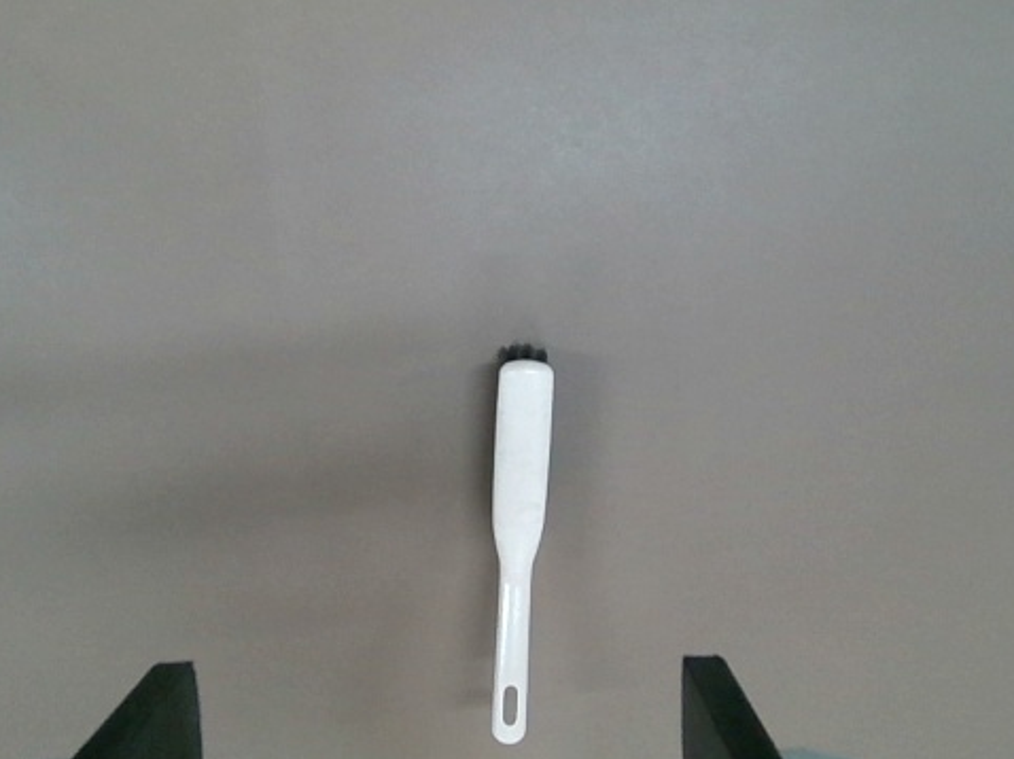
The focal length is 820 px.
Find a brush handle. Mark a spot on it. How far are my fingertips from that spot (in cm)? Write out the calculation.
Where the fingertips would meet: pixel (441, 673), depth ≈ 16.4 cm
Brush handle: pixel (516, 584), depth ≈ 61.7 cm
Ahead = object depth - fingertip depth = 61.7 - 16.4 = 45.3 cm
Right of the fingertips ≈ 2.7 cm
Down from the fingertips ≈ 9.8 cm
Distance = sqrt(ahead^2 + right^2 + down^2) = sqrt(45.3^2 + 2.7^2 + 9.8^2) = 46.4 cm
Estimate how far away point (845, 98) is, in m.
0.587
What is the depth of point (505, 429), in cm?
58.9
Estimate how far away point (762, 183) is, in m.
0.598
